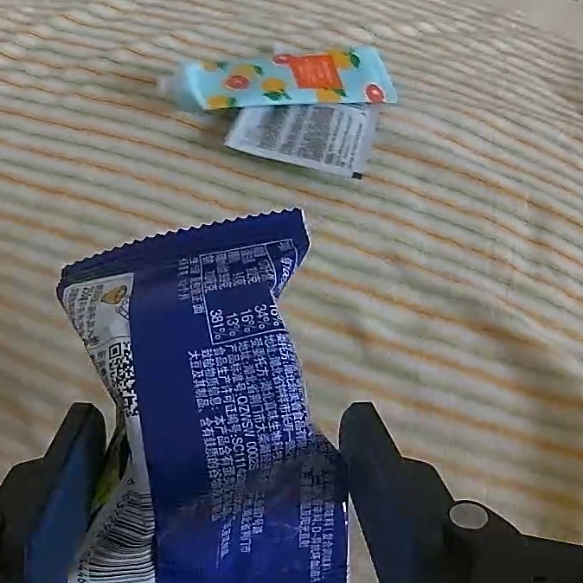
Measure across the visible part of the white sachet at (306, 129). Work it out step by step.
True size ≈ 6.0 cm
Opposite edges: (236, 114), (371, 144)
Apparent size = √((371 - 236)² + (144 - 114)²) = 138 px
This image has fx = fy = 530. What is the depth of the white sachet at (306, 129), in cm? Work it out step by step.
Depth = focal length × true size / apparent size = 530 × 6.0 / 138 = 23.0 cm
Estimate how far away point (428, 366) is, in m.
0.176
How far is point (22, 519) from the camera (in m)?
0.072
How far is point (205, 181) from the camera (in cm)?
21.7
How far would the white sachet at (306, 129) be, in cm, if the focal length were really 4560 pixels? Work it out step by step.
Depth = focal length × true size / apparent size = 4560 × 6.0 / 138 = 198.3 cm
